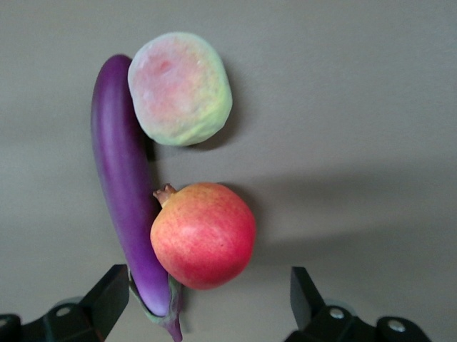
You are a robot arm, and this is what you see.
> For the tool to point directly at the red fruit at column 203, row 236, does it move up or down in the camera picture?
up
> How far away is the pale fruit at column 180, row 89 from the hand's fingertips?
about 0.113 m
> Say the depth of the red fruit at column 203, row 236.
about 0.181 m
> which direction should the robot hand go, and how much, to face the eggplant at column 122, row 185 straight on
0.073 m to the left and 0.043 m up
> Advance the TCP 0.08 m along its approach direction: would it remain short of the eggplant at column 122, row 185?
nope
